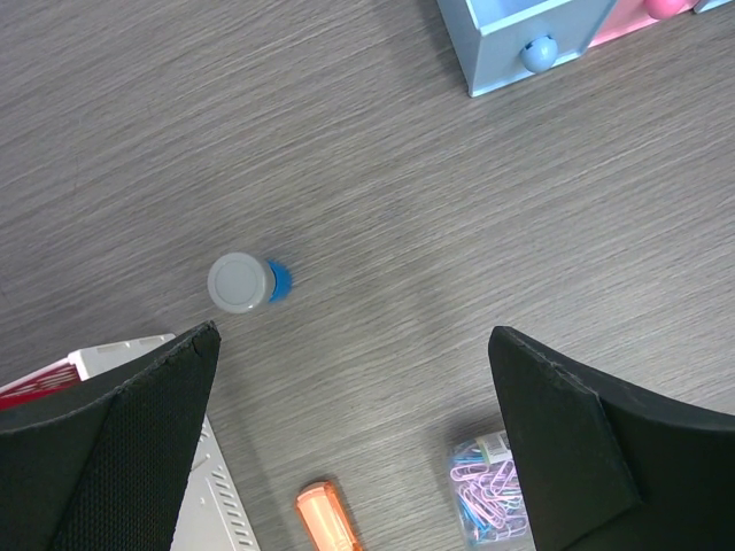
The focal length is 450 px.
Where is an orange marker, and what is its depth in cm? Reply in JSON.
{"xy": [319, 510], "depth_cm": 27.5}
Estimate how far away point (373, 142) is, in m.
0.294
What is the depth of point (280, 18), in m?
0.303
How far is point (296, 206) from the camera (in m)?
0.298
